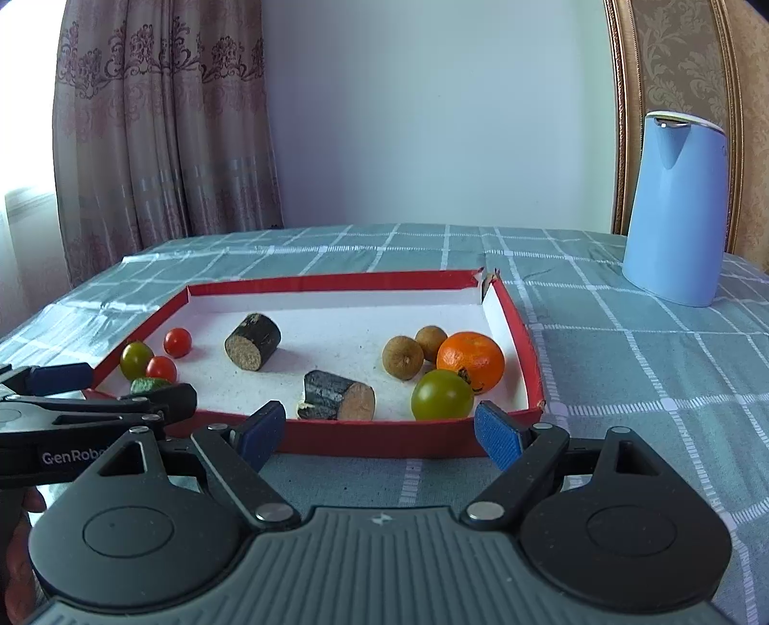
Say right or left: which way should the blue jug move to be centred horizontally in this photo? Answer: left
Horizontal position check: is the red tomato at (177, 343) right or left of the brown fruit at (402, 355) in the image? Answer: left
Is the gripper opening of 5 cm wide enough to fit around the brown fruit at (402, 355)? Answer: yes
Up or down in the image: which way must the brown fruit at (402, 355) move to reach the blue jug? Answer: up
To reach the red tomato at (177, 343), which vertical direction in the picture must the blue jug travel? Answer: down
